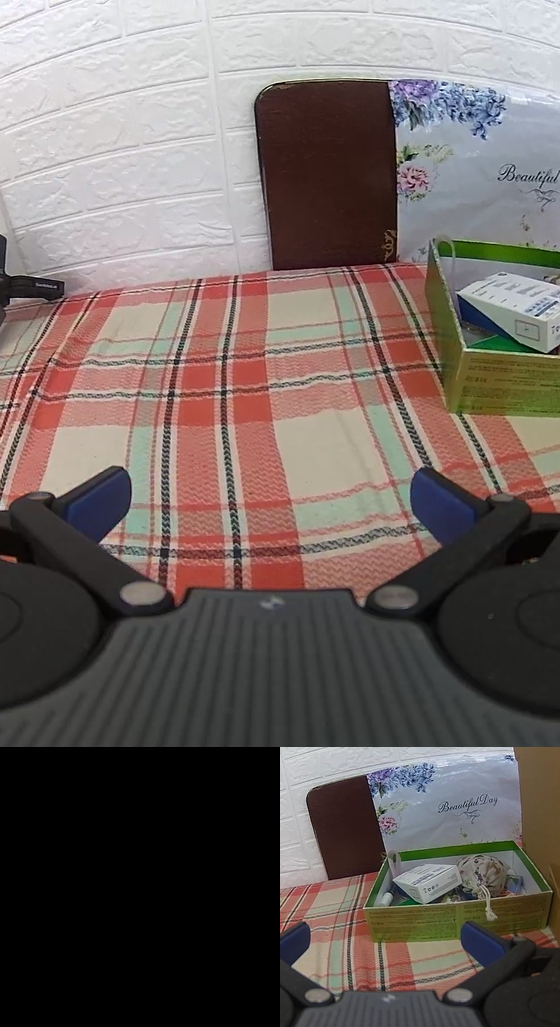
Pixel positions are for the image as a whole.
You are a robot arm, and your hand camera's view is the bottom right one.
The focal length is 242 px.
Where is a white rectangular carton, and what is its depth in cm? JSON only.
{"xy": [427, 883], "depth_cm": 34.7}
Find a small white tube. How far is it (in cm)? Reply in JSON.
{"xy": [386, 899], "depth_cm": 41.4}
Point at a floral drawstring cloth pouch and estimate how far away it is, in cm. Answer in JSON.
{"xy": [483, 873], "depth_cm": 34.7}
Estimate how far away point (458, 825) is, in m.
0.599
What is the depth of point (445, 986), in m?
0.262
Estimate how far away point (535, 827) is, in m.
0.326
